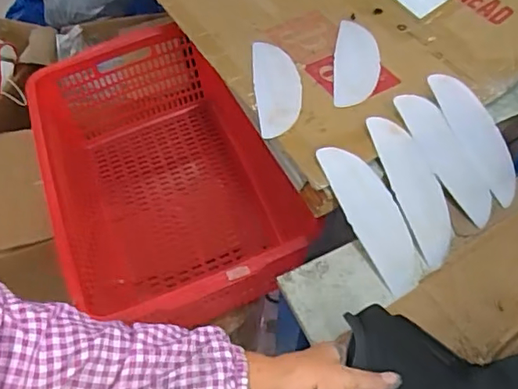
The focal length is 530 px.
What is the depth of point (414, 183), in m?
0.664
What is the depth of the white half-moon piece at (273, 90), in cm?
75.5
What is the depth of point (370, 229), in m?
0.651
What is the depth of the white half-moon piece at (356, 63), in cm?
78.2
